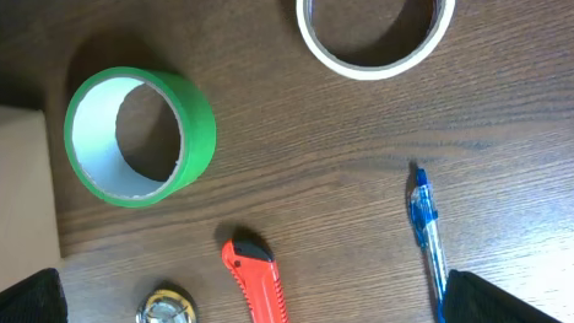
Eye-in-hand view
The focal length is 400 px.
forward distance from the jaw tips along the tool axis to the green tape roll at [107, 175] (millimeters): 171
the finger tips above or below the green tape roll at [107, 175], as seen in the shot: below
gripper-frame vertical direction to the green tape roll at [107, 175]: down
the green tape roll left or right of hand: left
